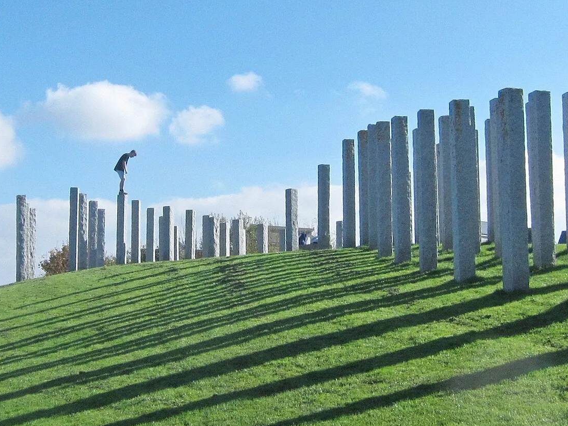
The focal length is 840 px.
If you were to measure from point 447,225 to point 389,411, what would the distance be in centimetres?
1348

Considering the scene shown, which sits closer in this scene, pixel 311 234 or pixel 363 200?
pixel 363 200

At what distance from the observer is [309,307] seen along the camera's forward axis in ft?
51.5

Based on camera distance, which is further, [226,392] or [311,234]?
[311,234]

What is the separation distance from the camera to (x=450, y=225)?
2181cm

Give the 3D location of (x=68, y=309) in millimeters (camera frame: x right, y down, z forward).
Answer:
(-5503, 2467, 21662)

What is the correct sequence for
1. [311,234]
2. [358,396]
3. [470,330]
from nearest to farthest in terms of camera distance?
1. [358,396]
2. [470,330]
3. [311,234]

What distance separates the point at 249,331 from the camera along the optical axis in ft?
47.2

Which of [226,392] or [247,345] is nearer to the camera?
[226,392]

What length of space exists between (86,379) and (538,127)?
950 cm

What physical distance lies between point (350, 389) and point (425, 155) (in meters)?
8.90

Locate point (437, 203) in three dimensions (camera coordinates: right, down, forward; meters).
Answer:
(4.34, -0.27, 23.81)

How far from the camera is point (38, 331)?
18764 millimetres

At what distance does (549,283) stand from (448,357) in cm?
461

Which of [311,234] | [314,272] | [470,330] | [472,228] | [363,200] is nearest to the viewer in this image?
[470,330]

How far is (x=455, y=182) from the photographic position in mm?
16039

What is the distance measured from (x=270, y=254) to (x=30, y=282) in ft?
27.0

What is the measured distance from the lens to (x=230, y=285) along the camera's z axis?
21.0 m

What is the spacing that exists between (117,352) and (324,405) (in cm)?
633

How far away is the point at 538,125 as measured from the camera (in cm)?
1613

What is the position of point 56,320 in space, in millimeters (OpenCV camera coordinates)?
(-5369, 2545, 19985)

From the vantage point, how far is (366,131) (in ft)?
80.3

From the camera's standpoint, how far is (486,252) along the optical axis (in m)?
19.7
